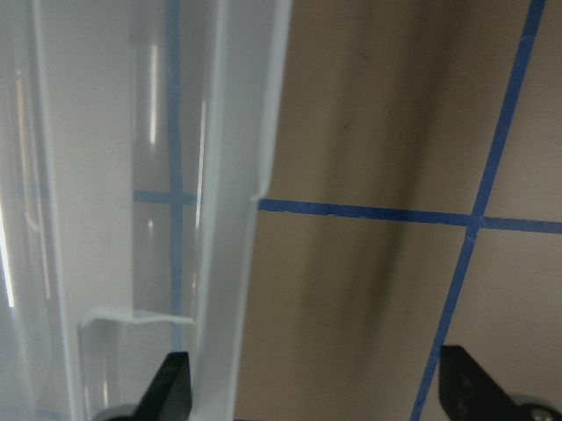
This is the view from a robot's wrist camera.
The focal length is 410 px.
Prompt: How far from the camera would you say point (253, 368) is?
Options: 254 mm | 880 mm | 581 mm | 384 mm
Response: 384 mm

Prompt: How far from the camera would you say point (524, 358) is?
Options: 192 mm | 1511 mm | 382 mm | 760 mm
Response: 382 mm

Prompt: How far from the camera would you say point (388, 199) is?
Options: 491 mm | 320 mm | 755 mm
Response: 320 mm

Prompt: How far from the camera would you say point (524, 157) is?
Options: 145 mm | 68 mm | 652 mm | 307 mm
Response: 307 mm

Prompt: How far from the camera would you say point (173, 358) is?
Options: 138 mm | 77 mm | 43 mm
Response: 138 mm

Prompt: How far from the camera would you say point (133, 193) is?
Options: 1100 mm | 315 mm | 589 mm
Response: 315 mm

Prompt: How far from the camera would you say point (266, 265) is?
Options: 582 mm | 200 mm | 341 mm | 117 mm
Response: 341 mm

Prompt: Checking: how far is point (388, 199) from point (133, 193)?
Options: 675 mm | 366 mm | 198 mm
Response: 198 mm

